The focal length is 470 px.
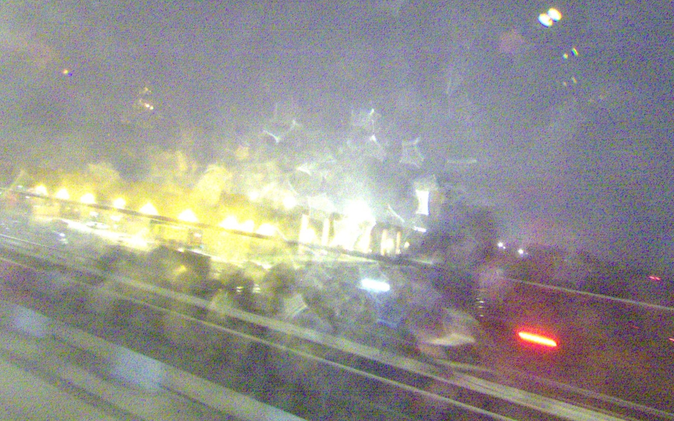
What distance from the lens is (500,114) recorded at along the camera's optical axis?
12.6 ft

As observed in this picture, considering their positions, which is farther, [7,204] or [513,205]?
[7,204]

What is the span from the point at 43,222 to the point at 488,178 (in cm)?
757

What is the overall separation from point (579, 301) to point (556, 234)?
3.95 ft

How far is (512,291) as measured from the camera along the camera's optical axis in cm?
378

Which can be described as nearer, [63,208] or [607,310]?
[607,310]

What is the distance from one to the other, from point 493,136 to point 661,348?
2343 millimetres

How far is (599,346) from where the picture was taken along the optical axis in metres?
65.2

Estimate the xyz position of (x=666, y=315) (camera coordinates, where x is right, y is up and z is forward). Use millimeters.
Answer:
(2753, -848, 4233)

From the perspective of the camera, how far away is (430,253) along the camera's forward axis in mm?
3838

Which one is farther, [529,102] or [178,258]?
[178,258]

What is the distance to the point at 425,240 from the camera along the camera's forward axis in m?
3.85

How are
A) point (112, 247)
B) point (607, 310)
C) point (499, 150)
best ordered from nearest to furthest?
1. point (499, 150)
2. point (607, 310)
3. point (112, 247)

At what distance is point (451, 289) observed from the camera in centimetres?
386

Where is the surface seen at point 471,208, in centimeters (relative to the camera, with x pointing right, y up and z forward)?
(106, 2, 385)

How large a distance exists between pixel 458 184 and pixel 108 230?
226 inches

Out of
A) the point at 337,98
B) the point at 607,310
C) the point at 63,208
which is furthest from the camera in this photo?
the point at 63,208

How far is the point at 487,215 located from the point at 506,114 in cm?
78

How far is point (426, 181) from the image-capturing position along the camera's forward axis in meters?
4.09

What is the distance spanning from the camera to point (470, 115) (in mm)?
3828

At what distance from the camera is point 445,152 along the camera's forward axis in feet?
12.6

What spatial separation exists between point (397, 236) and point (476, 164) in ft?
2.76

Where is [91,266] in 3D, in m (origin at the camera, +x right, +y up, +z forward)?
(-4.09, -0.89, 7.49)
